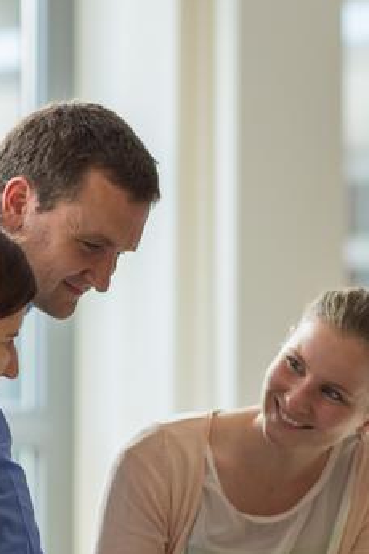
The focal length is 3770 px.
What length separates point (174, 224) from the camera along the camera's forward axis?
8804mm

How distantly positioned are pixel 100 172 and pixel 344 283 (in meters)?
4.79

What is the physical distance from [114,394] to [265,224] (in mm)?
546

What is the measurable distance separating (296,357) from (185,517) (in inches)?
10.5

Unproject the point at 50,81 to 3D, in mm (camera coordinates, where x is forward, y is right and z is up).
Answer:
(9164, -325, 475)

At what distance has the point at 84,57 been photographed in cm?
916

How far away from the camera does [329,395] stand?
504 centimetres

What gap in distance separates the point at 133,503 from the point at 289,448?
0.28 metres

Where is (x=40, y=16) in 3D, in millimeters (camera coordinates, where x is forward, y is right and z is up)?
(9161, -348, 630)

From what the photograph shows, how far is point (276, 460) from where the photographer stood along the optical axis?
5205 millimetres

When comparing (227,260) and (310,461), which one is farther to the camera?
(227,260)

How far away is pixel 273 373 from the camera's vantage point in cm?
511

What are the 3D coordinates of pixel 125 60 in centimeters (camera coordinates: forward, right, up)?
(897, -14, 51)

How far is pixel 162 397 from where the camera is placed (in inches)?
347

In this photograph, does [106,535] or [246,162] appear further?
[246,162]

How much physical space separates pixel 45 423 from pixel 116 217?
14.4 ft

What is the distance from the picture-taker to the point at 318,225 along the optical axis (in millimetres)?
9243

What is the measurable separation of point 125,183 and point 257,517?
1.98 ft

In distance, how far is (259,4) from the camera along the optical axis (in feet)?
29.3

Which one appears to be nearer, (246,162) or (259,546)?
(259,546)

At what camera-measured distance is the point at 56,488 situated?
9.14 meters
